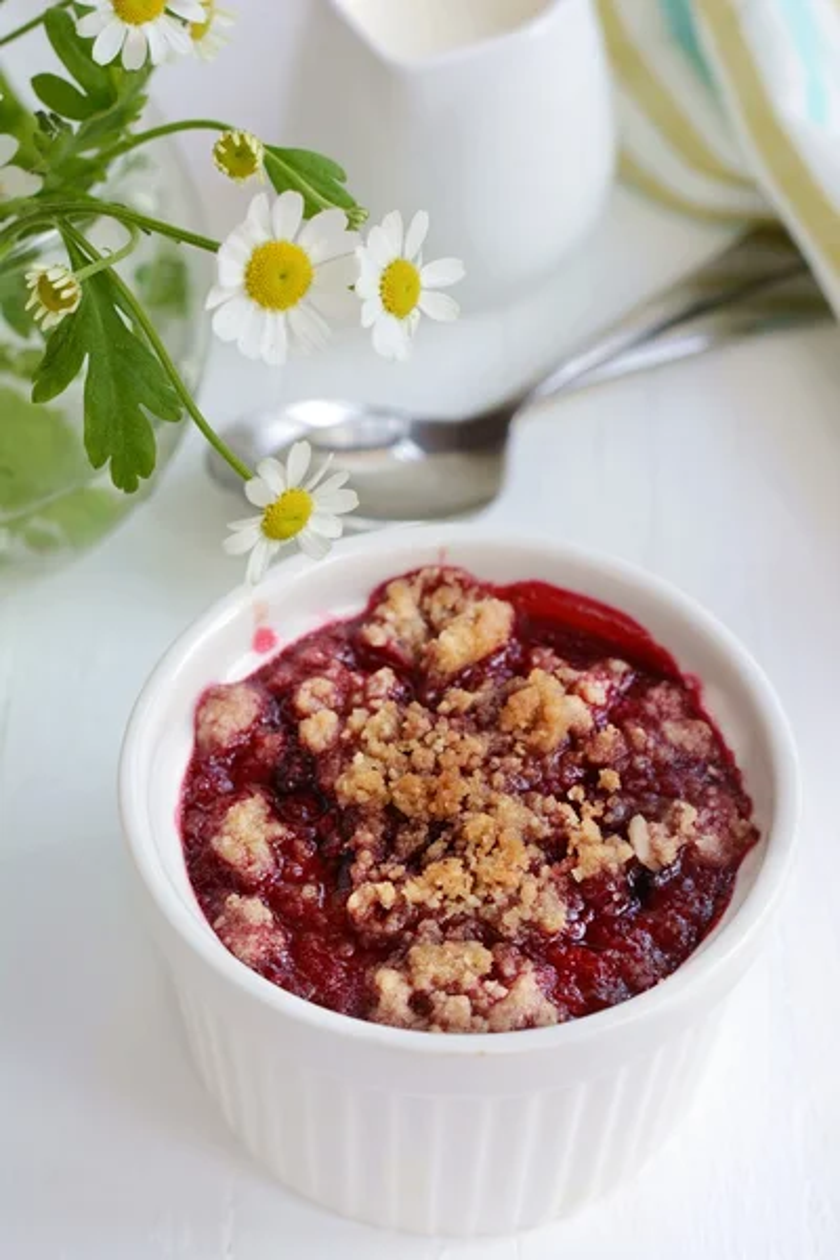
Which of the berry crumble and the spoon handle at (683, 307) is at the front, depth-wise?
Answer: the berry crumble
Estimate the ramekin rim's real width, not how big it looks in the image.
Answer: 9.2cm
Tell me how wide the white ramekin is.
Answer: 9.9cm
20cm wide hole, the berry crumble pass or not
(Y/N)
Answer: Y
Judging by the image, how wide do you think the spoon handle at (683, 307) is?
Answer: 1.3cm
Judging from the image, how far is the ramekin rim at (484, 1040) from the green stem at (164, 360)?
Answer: 10.0cm
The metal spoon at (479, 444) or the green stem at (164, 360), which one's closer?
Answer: the green stem
